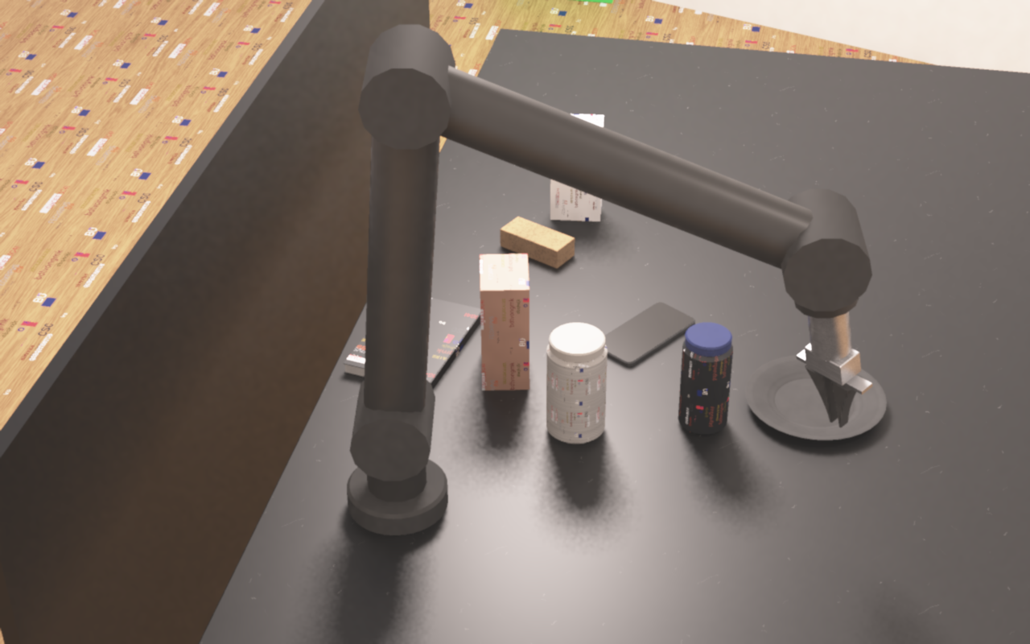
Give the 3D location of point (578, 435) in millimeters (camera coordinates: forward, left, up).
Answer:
(2236, -84, -149)

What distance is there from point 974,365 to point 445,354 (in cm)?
74.7

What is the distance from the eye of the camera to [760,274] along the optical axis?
2585 millimetres

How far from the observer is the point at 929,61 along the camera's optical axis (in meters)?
4.730

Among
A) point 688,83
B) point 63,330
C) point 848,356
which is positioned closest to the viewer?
point 848,356

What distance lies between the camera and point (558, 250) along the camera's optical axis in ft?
8.476

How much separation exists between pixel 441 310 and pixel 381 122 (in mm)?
724

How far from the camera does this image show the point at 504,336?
2.296m

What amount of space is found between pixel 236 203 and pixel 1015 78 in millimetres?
1539

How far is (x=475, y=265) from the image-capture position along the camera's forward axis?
2.610 meters

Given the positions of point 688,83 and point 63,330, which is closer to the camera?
point 688,83

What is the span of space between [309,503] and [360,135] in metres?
0.954

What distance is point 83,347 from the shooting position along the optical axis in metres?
1.902

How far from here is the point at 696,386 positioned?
7.273 feet

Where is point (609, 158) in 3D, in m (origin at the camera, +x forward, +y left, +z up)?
(1.820, -0.101, 0.176)

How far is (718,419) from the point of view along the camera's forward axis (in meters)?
2.251

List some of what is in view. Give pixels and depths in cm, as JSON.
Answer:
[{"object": "phone", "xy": [646, 333], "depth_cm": 244.4}, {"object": "box", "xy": [537, 241], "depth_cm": 260.3}]

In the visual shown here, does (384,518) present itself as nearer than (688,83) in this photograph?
Yes
